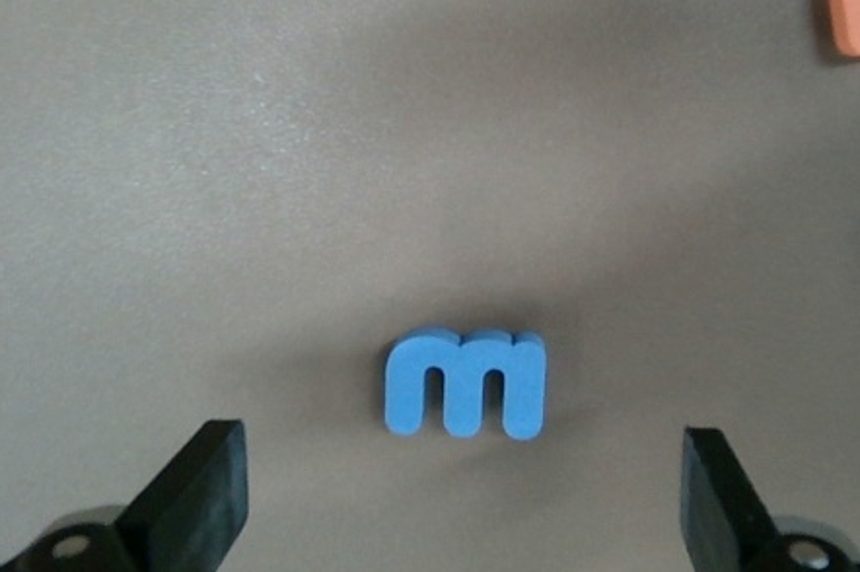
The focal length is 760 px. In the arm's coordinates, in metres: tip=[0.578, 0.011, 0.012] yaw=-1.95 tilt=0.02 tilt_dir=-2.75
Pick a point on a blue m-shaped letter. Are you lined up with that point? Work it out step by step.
Blue m-shaped letter: pixel (477, 355)
Spot straight below the gripper: (467, 441)
Offset right in the image ≈ 0.004 m
Offset up in the image ≈ 0.021 m
Image right, in the arm's axes = (cos(yaw), sin(yaw)) = (cos(-1.95), sin(-1.95)) = (-0.370, -0.929)
Image up, in the arm's axes = (-sin(yaw), cos(yaw)) = (0.929, -0.370)
Move = offset right · image right + offset up · image up = 0.004 · (-0.370, -0.929) + 0.021 · (0.929, -0.370) = (0.018, -0.011) m
New position = tip + move = (0.578, 0.011) + (0.018, -0.011) = (0.596, 0.000) m
Distance to move = √(0.018² + (-0.011)²) = 0.021 m
Lined up (within 0.02 m)? 0.021 ≥ 0.02, so no
